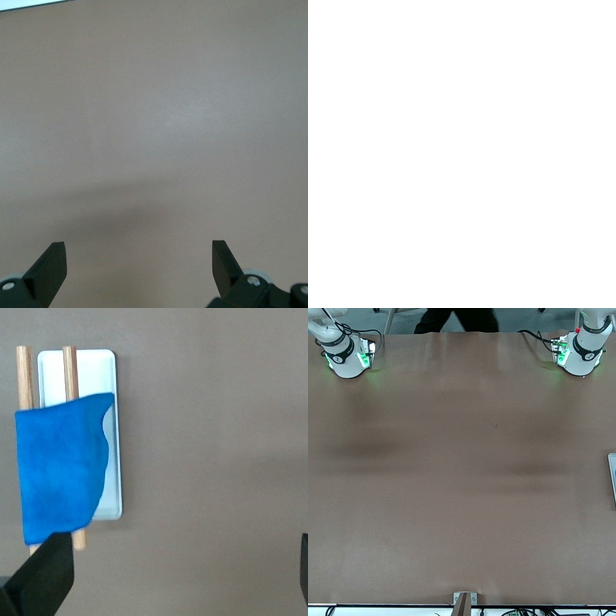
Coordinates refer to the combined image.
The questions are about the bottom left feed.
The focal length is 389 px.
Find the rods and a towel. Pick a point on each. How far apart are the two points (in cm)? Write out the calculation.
Rods: pixel (22, 370), depth: about 41.4 cm
Towel: pixel (59, 466), depth: about 43.5 cm
Gap across the image: about 11.1 cm
Depth gap = 43.5 - 41.4 = 2.1 cm
Total distance = sqrt(gap across the image^2 + depth gap^2) = sqrt(11.1^2 + 2.1^2) = 11.3 cm
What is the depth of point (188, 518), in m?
0.572
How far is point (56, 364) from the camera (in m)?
0.536
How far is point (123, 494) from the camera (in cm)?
56.6
